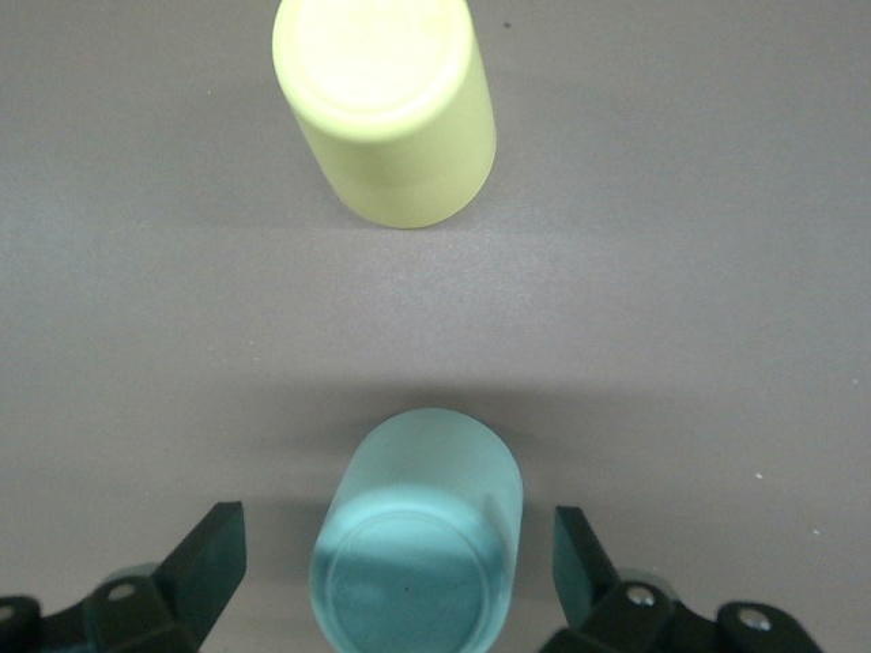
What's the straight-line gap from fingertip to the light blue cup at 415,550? Roughly 27 mm.
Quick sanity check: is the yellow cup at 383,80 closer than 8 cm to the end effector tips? nope
